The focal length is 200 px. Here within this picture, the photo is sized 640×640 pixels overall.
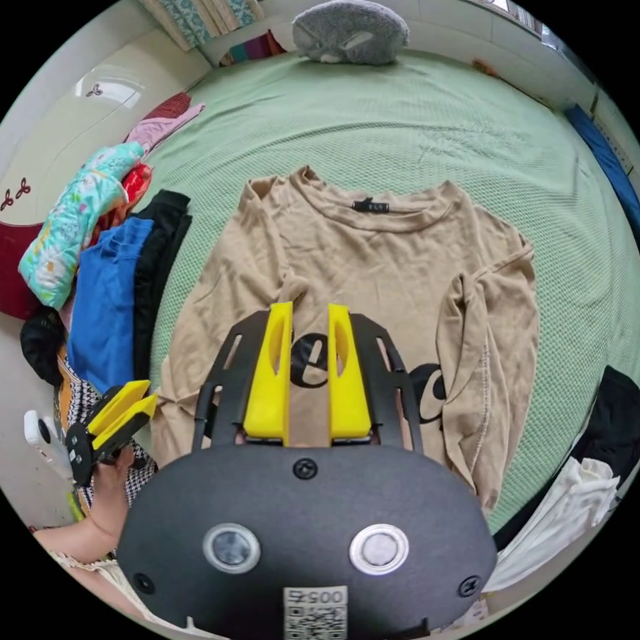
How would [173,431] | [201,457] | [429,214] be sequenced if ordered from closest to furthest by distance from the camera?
[201,457] → [429,214] → [173,431]

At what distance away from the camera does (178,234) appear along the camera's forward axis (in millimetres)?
279

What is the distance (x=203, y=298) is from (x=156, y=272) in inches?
3.95

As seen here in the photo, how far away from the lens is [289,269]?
241 mm

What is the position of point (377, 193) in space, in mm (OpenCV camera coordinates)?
(77, -166, 233)

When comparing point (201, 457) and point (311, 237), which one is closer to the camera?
point (201, 457)

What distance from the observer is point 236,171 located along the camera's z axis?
293mm

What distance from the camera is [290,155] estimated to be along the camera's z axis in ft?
0.906

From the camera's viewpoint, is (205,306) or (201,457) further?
(205,306)

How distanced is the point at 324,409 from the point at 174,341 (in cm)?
24.3

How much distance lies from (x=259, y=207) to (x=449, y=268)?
26.1 cm

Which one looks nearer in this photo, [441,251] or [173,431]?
[441,251]

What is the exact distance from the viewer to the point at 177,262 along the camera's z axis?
0.283 metres

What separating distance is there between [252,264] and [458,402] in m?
0.288

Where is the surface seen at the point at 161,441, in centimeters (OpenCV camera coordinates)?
(-27.5, 21.7, 25.4)

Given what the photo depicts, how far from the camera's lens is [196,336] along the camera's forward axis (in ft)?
0.846

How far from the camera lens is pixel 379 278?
0.219 meters

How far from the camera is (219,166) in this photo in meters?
0.308

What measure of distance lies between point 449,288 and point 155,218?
0.439 metres

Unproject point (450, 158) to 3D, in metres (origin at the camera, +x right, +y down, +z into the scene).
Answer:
(0.209, -0.250, 0.221)

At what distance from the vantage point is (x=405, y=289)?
0.694 ft

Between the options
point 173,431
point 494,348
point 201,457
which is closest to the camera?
point 201,457

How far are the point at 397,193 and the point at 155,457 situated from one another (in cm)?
57.6
